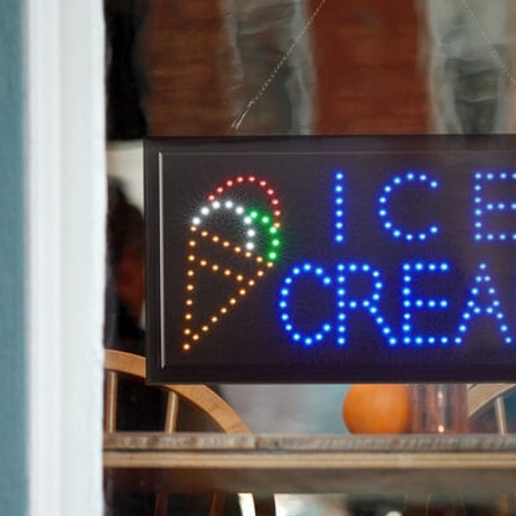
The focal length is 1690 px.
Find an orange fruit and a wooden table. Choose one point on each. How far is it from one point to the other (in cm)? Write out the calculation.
Orange fruit: at (377, 408), depth ≈ 198.0 cm
Wooden table: at (387, 465), depth ≈ 185.6 cm
Gap across the image ≈ 6.3 cm
Depth gap = 198.0 - 185.6 = 12.4 cm
Straight-line distance = √(gap across the image² + depth gap²) = √(6.3² + 12.4²) = 13.9 cm
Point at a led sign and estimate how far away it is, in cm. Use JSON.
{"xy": [384, 258], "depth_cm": 172.4}
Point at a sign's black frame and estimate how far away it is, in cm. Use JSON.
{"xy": [406, 364], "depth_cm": 173.0}
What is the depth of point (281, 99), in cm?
203.3
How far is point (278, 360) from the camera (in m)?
1.714
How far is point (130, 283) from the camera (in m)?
1.667
